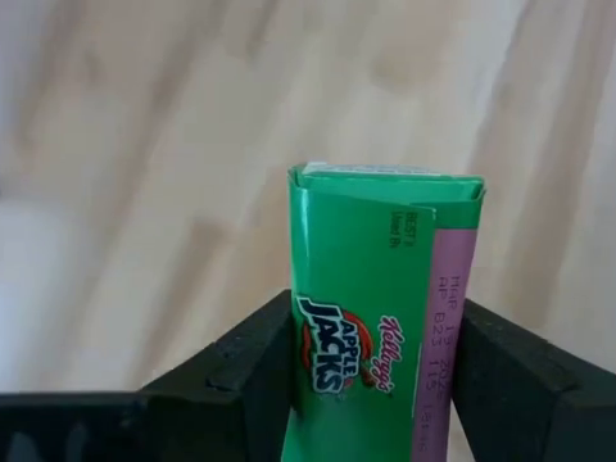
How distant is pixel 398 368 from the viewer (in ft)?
0.276

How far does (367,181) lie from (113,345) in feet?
0.931

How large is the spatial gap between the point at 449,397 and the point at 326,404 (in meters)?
0.027

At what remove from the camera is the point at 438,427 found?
3.48 inches

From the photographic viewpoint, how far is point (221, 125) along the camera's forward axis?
0.315m

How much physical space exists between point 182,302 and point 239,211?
0.251 feet

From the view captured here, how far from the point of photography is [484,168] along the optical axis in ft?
0.939

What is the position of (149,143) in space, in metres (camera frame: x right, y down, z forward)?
(-0.119, -0.066, 0.321)

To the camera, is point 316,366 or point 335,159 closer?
point 316,366

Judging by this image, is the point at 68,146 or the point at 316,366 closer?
the point at 316,366

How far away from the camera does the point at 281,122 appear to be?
31.0cm

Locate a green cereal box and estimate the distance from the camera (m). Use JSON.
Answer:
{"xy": [374, 326], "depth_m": 0.084}

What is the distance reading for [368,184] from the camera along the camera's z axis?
8.1cm

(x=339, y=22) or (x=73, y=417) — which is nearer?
(x=73, y=417)

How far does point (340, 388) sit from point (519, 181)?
25.0cm

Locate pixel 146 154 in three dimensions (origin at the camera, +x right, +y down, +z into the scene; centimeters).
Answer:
(-12.1, -5.7, 32.0)

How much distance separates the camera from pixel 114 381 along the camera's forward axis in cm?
30.0

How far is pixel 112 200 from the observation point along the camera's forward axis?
0.319 meters
